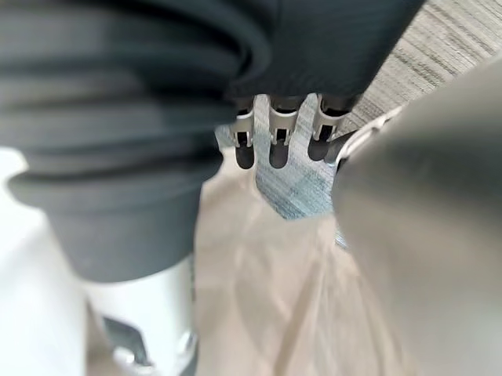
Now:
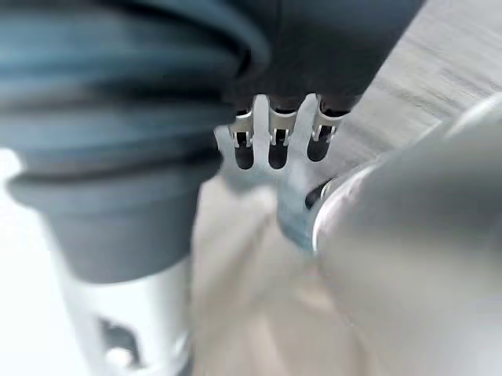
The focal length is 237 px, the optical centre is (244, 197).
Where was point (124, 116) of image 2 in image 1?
on the gripper
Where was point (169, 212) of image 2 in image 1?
on the gripper
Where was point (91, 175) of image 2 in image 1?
on the gripper
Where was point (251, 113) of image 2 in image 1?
on the gripper
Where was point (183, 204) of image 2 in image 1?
on the gripper
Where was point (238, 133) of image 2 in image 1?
on the gripper
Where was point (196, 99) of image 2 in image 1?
on the gripper
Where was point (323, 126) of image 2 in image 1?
on the gripper
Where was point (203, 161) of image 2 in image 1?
on the gripper
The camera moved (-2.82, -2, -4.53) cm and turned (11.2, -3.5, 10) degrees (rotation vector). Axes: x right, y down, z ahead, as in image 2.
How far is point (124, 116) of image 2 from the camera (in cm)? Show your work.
Same point in image 1: it moves with the camera, so can't triangulate
Estimated depth ≈ 4.7 cm
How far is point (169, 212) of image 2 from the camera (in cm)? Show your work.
Same point in image 1: it moves with the camera, so can't triangulate
Estimated depth ≈ 6.1 cm
